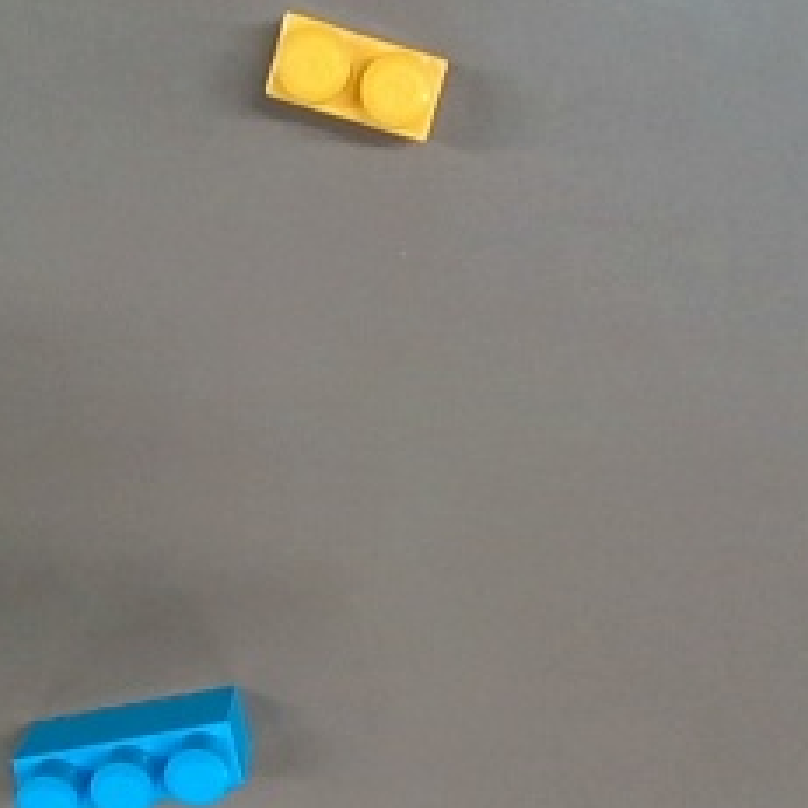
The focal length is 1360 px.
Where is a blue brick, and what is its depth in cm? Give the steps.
Location: (120, 760)
Opposite edges: (20, 782), (251, 739)
Size in the image = √((251 - 20)² + (782 - 739)²) = 235 px
Actual size ≈ 9.9 cm
Distance = focal length · actual size / size in the image = 1360 · 9.9 / 235 = 57.3 cm
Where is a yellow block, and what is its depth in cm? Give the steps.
Location: (355, 78)
Opposite edges: (276, 53), (434, 101)
Size in the image = √((434 - 276)² + (101 - 53)²) = 165 px
Actual size ≈ 6.0 cm
Distance = focal length · actual size / size in the image = 1360 · 6.0 / 165 = 49.5 cm
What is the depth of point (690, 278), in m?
0.567
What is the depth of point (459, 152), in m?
0.547
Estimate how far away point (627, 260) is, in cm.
56.4
